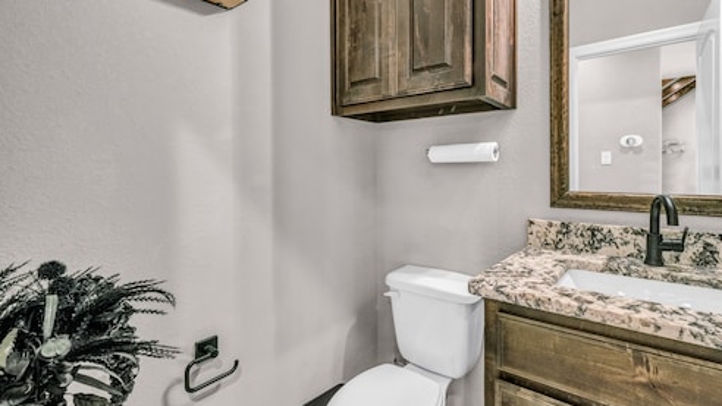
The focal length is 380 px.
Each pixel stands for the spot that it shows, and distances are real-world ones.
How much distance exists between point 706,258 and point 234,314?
4.89 ft

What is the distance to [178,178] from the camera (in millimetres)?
1187

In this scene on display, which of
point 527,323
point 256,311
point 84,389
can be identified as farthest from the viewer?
point 256,311

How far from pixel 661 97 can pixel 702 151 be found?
21cm

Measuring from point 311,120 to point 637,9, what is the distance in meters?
1.22

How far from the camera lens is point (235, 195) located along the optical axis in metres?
1.32

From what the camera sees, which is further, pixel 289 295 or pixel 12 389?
pixel 289 295

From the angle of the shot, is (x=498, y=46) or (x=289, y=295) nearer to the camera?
(x=498, y=46)

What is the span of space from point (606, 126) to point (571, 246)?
434 millimetres

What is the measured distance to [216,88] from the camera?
4.11 ft

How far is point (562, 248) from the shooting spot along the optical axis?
129 cm

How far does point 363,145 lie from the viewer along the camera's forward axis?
5.80 ft

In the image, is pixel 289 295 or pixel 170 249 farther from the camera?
pixel 289 295

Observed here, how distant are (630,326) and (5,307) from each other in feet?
3.87

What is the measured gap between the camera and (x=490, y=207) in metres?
1.48

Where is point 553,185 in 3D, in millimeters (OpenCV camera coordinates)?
(700, -66, 1310)

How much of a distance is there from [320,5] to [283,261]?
105 centimetres

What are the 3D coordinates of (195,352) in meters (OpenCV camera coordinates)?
(-0.51, 0.46, 1.26)

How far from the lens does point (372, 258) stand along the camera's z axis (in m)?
1.85

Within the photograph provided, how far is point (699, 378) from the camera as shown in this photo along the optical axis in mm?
685

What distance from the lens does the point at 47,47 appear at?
0.95 metres

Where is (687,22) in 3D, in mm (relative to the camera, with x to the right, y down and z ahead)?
(1008, -558, 1055)

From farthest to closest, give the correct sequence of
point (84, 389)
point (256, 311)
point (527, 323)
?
1. point (256, 311)
2. point (84, 389)
3. point (527, 323)
